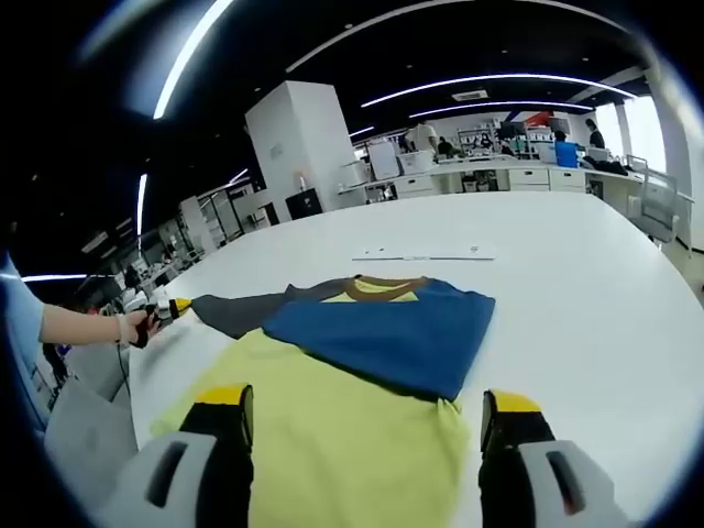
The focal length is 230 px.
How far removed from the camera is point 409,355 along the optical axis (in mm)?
216

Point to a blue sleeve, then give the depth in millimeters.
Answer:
(385, 331), 259 millimeters

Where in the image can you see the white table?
(572, 285)

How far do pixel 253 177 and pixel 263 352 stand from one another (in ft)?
12.283

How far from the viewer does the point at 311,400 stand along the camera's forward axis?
200 mm

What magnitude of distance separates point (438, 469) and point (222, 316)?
18.88 inches

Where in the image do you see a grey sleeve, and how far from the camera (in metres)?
[238, 310], 0.435 metres

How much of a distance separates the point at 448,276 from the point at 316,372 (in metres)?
0.234

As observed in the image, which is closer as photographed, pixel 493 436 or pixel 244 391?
pixel 493 436

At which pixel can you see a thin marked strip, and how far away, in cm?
(425,256), 41.6 cm

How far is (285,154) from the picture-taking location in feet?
8.378

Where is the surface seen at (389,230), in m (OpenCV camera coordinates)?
(0.072, -0.142, 0.624)

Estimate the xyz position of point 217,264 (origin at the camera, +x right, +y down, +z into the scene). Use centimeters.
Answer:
(-72.7, -8.7, 98.6)

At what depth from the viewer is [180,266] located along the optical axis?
4210 millimetres

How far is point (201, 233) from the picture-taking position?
5011mm

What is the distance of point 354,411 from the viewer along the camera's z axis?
180 mm

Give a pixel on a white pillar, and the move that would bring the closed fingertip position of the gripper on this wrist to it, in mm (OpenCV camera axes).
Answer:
(297, 144), offset (-824, -1741, 2275)

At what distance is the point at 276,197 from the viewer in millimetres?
2997

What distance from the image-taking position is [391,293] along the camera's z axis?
1.083ft

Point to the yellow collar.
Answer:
(385,287)

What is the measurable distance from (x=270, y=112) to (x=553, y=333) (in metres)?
3.437

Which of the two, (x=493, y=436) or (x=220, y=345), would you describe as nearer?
(x=493, y=436)

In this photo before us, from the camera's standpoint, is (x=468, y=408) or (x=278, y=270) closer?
(x=468, y=408)
